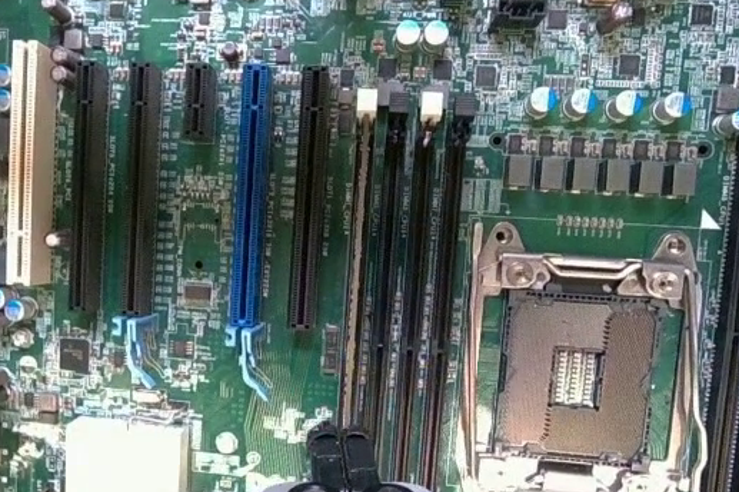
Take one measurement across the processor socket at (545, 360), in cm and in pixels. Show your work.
Actual span ≈ 7.6 cm
Opposite edges: (463, 356), (699, 369)
Span in pixels = √((699 - 463)² + (369 - 356)²) = 236 px
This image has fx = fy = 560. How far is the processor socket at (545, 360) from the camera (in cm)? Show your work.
Depth = focal length × actual span / span in pixels = 560 × 7.6 / 236 = 18.0 cm
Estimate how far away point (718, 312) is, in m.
0.19
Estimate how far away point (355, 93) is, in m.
0.20
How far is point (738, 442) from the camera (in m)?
0.19
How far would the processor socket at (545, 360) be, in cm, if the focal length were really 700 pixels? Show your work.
Depth = focal length × actual span / span in pixels = 700 × 7.6 / 236 = 22.5 cm
